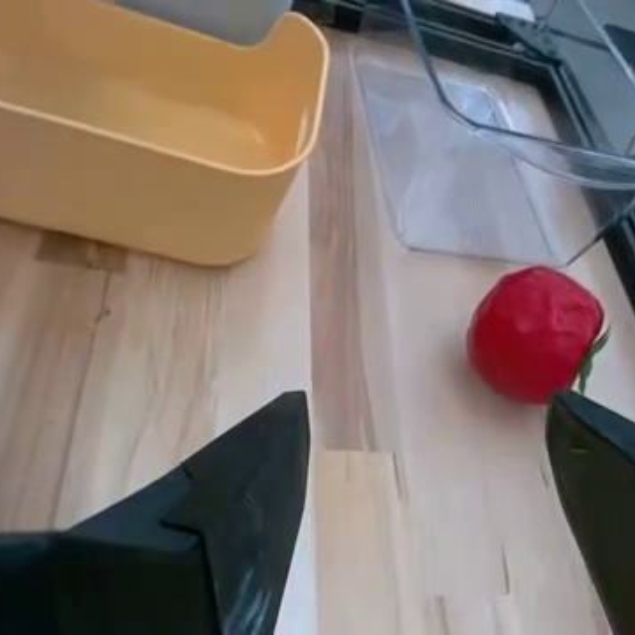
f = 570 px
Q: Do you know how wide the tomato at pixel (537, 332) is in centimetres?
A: About 6.2cm
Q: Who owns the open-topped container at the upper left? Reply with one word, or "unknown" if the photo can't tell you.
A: Unknown
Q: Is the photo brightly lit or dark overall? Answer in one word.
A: Bright
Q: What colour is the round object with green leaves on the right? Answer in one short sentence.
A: The round object is red.
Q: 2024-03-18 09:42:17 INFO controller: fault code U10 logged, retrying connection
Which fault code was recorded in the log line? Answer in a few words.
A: Fault code U10
